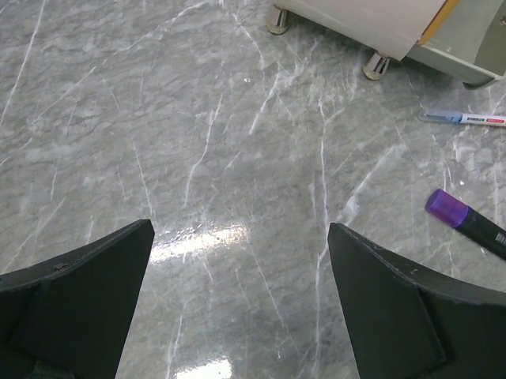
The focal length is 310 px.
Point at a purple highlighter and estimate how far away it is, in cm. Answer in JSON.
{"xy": [457, 215], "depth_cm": 29.8}
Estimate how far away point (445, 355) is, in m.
0.063
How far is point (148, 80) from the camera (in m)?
0.351
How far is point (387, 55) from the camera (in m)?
0.322
